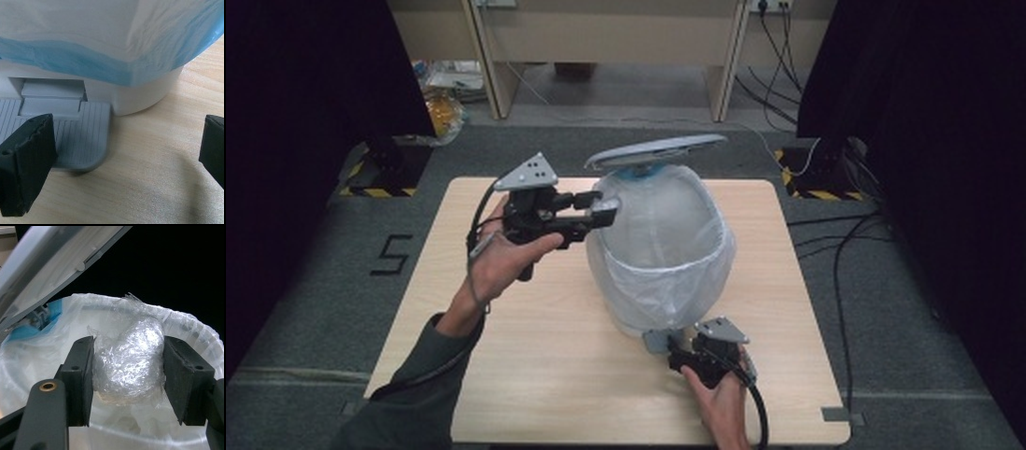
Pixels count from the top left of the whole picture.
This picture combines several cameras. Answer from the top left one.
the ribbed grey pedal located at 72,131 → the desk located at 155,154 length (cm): 5.0
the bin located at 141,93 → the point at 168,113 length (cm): 3.1
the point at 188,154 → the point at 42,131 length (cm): 8.4
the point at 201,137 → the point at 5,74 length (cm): 11.7
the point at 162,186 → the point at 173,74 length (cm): 6.2
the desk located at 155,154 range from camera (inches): 4.7
